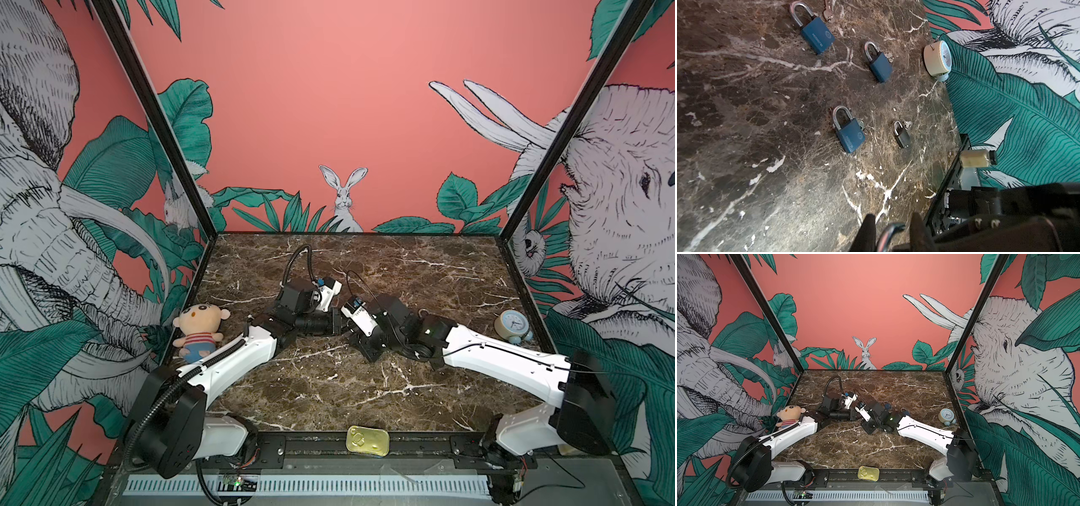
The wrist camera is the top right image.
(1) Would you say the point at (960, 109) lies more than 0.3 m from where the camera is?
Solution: yes
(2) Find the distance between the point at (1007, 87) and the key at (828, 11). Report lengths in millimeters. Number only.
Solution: 573
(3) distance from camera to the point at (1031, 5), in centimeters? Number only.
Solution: 47.2
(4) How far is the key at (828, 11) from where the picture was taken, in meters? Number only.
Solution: 0.286
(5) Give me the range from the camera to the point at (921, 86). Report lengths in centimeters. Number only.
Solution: 48.5
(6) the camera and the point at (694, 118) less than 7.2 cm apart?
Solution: no
